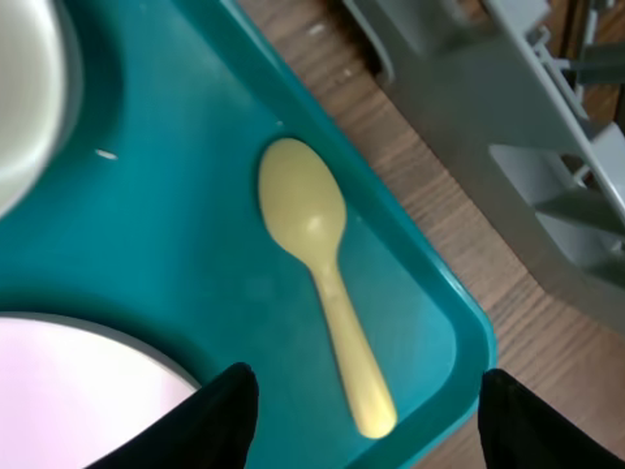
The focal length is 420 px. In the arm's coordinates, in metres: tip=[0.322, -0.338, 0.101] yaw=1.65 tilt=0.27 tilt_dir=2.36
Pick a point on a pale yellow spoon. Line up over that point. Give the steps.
Pale yellow spoon: at (300, 197)
Where the gripper would land: (324, 253)
Gap right in the image: about -0.010 m
Gap up in the image: about 0.026 m
Image right, in the arm's axes = (cos(yaw), sin(yaw)) = (cos(1.65), sin(1.65)) = (-0.079, 0.997)
Image up, in the arm's axes = (-sin(yaw), cos(yaw)) = (-0.997, -0.079)
Move = gap right * image right + gap up * image up = -0.010 * (-0.079, 0.997) + 0.026 * (-0.997, -0.079) = (-0.025, -0.012) m
New position = tip + move = (0.322, -0.338) + (-0.025, -0.012) = (0.297, -0.350) m
Distance to move = sqrt((-0.025)^2 + (-0.012)^2) = 0.028 m
Already lined up (within 0.02 m)? 0.028 >= 0.02, so no
